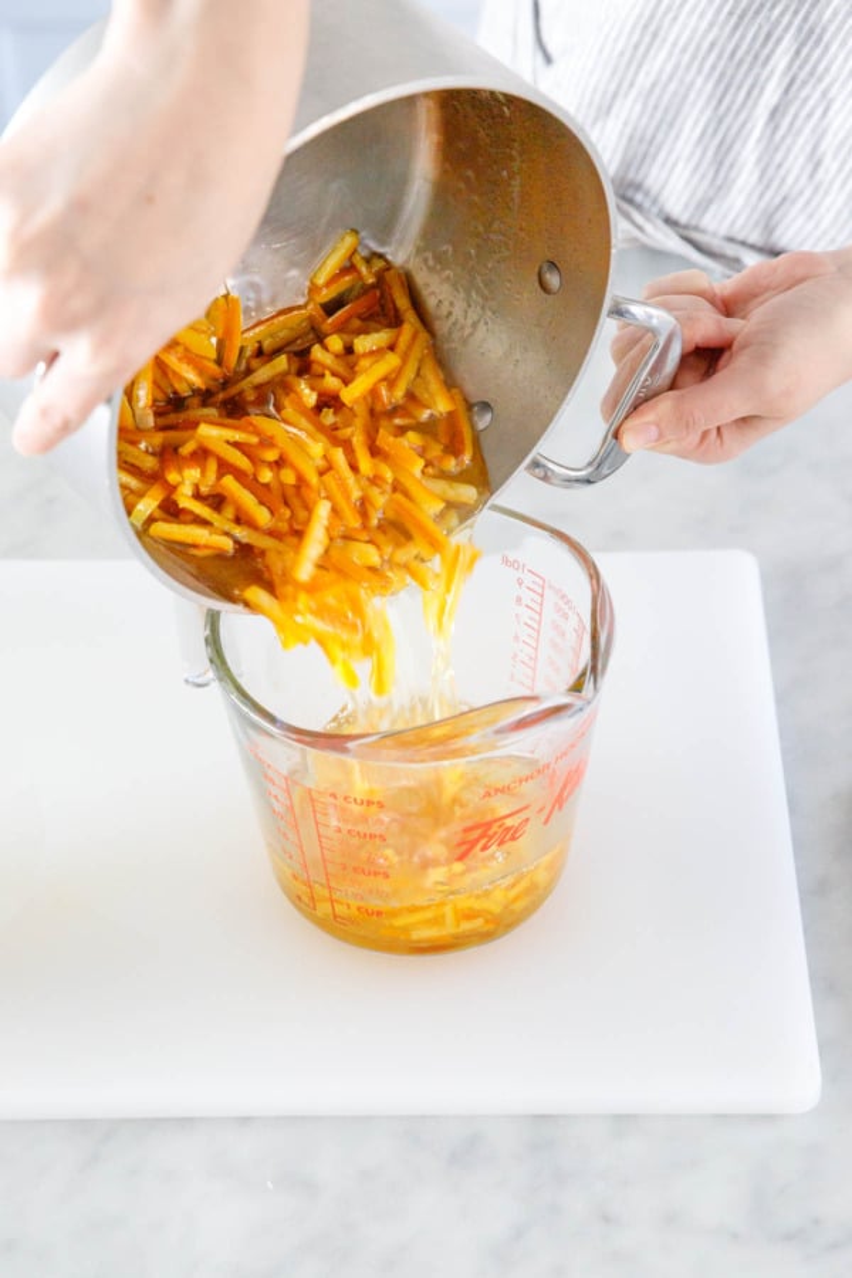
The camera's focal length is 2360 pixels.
[request] Tell me the width of the glass measuring cup at (436, 776) in the real world. I need it in cm.
[reply] around 16.2cm
